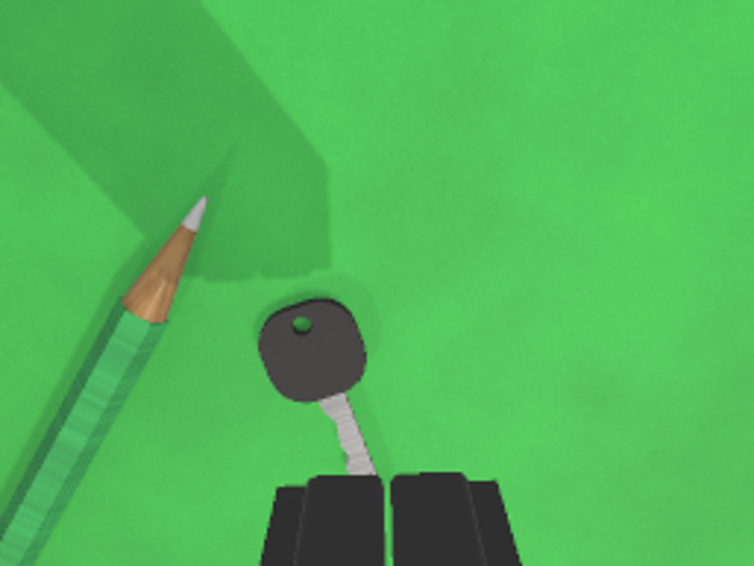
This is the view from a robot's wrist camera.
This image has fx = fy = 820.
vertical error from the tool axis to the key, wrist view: Up by 0.3 centimetres.
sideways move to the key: Left by 1.3 centimetres.
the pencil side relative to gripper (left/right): Left.
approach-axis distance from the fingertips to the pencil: 5.3 centimetres.
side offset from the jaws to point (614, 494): Right by 5.3 centimetres.
